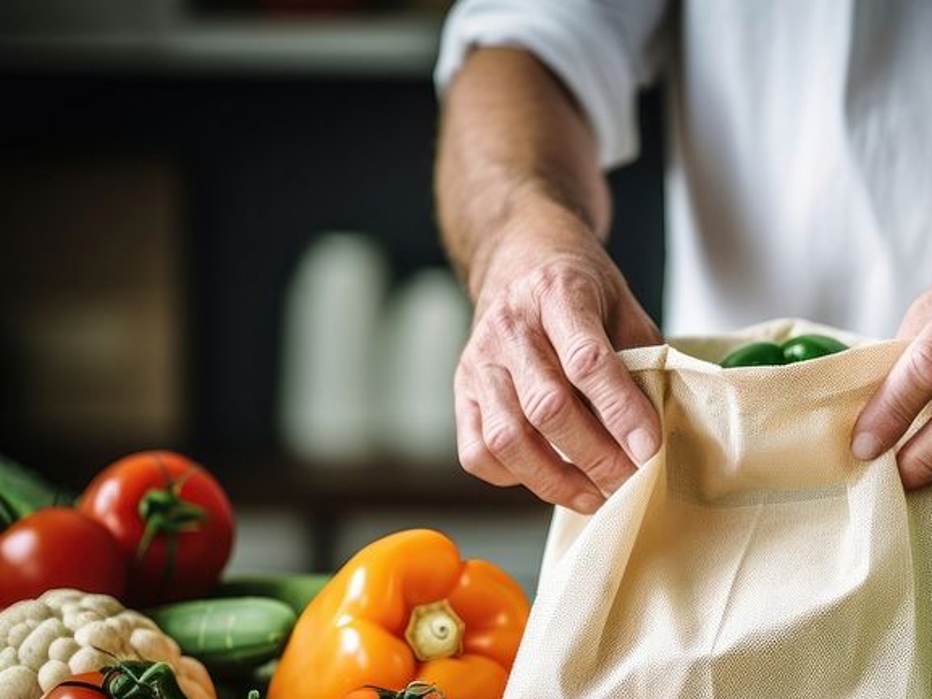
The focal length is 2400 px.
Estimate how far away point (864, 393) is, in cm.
92.8
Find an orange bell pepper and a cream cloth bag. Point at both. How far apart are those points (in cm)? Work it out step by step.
Orange bell pepper: at (406, 633), depth ≈ 102.2 cm
Cream cloth bag: at (748, 612), depth ≈ 91.7 cm
Offset in the image plane ≈ 14.9 cm
Depth offset = 102.2 − 91.7 = 10.5 cm
Straight-line distance = √(offset in the image plane² + depth offset²) = √(14.9² + 10.5²) = 18.2 cm
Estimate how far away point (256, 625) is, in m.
1.05
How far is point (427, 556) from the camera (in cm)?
103.1
